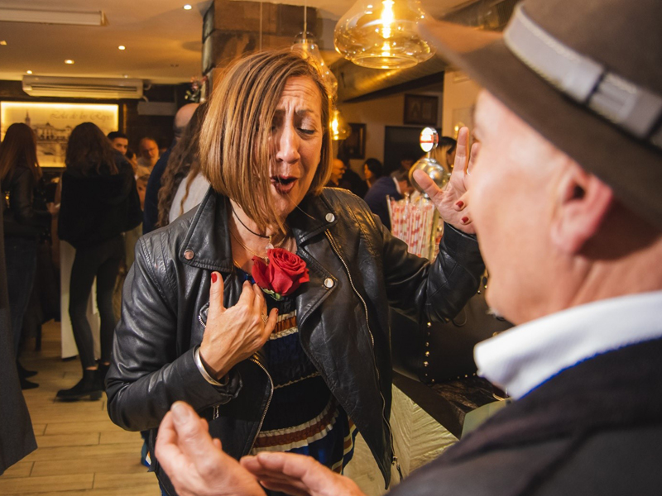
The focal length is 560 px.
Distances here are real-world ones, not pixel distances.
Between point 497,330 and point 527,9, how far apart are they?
1462 mm

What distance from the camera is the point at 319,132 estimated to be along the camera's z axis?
137 cm

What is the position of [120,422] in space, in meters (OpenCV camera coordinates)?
(-0.46, 0.38, 1.23)

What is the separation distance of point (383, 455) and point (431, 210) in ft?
4.06

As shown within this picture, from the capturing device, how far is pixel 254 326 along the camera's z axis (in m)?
1.12

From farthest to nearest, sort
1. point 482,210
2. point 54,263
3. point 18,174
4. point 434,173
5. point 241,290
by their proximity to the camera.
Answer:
point 54,263
point 18,174
point 434,173
point 241,290
point 482,210

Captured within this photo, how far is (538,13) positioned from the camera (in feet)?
1.70

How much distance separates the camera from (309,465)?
30.6 inches

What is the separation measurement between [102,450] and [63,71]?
9410mm

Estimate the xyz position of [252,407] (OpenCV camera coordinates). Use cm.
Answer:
(-17, 34, 121)

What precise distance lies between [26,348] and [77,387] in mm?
1322

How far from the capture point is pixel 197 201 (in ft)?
7.07

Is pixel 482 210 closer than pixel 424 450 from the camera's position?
Yes

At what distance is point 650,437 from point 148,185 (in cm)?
267

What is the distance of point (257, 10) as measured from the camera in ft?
17.4

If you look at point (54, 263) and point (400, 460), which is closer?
point (400, 460)

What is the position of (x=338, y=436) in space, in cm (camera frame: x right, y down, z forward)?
(2, 47, 140)

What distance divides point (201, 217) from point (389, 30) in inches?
50.8

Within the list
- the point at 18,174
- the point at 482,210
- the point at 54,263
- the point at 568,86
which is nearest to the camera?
the point at 568,86

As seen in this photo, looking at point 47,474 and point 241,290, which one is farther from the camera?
point 47,474

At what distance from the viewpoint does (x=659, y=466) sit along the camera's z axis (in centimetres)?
40

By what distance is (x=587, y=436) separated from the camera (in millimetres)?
425

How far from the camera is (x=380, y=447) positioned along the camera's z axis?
130 centimetres
